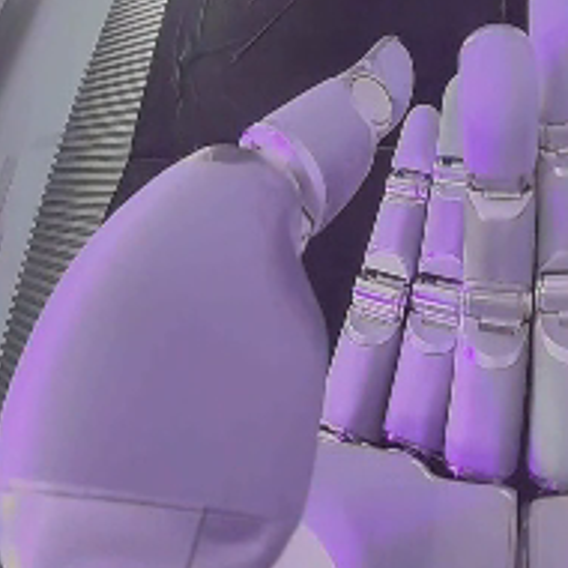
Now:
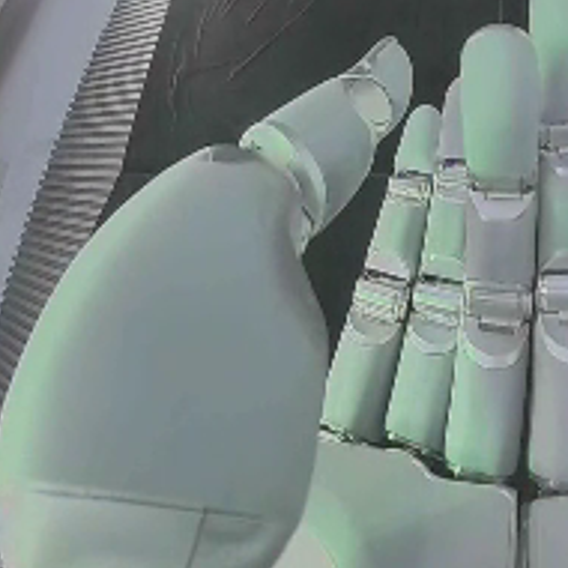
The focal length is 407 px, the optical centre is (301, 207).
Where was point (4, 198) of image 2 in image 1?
[13, 195]
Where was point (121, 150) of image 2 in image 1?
[127, 140]
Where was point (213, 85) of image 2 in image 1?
[218, 67]
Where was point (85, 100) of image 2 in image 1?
[90, 91]
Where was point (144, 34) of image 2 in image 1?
[147, 22]
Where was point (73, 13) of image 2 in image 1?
[74, 7]
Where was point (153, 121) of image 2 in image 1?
[160, 107]
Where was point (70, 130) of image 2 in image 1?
[76, 122]
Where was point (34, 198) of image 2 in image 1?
[43, 192]
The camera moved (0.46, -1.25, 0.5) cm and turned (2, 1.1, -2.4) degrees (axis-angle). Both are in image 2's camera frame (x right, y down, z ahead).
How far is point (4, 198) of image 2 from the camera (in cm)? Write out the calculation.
Match in image 1: (13, 195)
Lens distortion: too large to triangulate
Depth by eye ≈ 129.9 cm
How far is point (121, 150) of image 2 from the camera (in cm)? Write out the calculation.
Match in image 1: (127, 140)
Lens distortion: too large to triangulate
Depth by eye ≈ 118.1 cm
